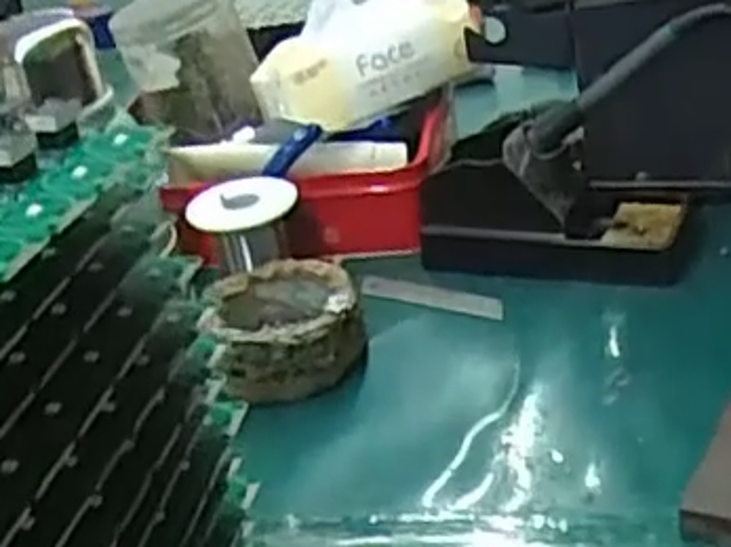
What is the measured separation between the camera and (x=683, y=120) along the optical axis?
68.0cm

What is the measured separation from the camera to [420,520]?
50.6 centimetres

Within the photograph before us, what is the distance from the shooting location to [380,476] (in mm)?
539

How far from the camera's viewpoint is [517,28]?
0.66m

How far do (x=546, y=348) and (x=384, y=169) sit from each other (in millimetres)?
162

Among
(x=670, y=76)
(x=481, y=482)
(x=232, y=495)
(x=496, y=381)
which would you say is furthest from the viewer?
(x=670, y=76)

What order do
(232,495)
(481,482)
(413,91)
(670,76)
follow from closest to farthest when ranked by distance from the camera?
1. (232,495)
2. (481,482)
3. (670,76)
4. (413,91)

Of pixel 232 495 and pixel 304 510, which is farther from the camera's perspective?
pixel 304 510

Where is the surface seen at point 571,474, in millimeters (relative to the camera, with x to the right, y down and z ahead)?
(90, 88, 515)

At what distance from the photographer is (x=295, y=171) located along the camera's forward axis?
2.325 feet

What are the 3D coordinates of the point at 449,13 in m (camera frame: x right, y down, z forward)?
(0.054, -0.166, 0.744)

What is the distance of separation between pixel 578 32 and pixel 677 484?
281 mm

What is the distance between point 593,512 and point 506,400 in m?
0.09

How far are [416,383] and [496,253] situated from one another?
0.11 meters

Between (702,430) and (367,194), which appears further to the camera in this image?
(367,194)

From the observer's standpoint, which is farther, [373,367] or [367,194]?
[367,194]

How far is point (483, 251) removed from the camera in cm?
67.2

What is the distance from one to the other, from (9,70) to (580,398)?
13.20 inches

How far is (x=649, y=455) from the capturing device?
51.9 cm

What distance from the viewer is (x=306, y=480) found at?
542 millimetres

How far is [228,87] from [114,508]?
53.5 cm

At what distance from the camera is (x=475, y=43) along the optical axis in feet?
2.20

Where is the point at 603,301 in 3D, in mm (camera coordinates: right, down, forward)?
(129, 15, 632)
